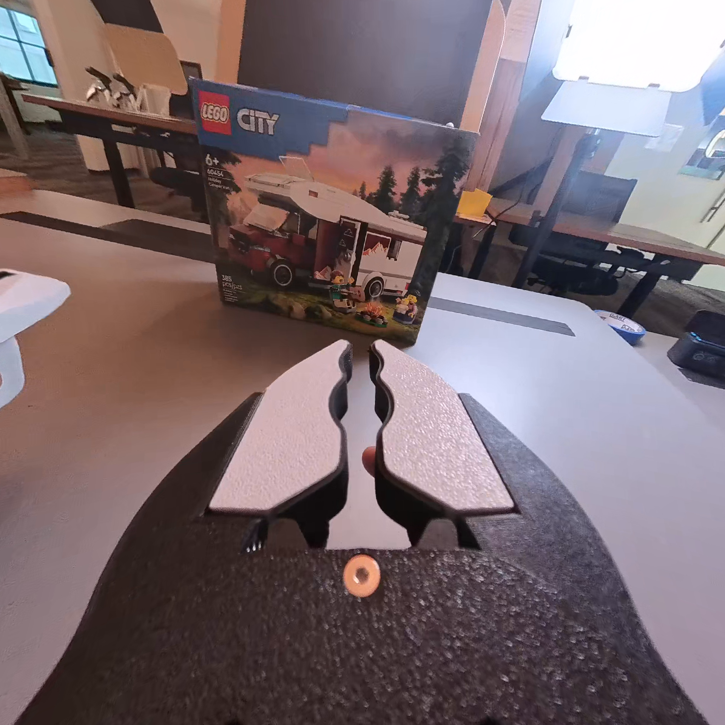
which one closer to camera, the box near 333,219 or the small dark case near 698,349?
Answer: the box
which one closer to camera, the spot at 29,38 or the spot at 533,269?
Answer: the spot at 533,269
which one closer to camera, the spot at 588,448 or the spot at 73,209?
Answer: the spot at 588,448
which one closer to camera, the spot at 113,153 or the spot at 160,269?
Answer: the spot at 160,269
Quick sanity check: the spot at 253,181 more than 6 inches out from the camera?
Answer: yep
